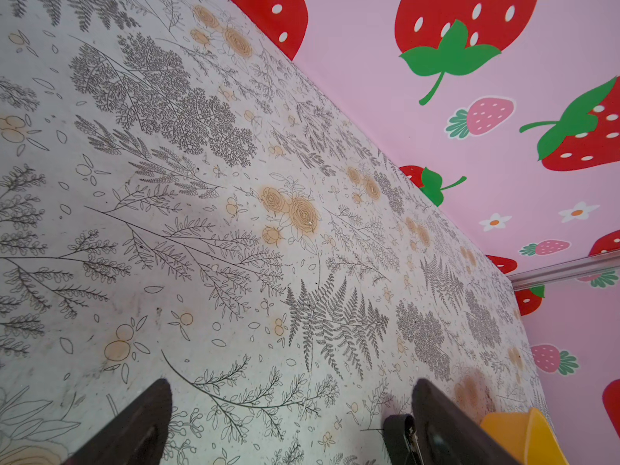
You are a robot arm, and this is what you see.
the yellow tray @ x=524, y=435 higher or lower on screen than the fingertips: lower
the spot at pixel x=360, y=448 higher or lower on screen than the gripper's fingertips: lower
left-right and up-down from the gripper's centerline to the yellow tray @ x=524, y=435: 0.279 metres right and 0.242 metres down
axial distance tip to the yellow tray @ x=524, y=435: 0.116 metres
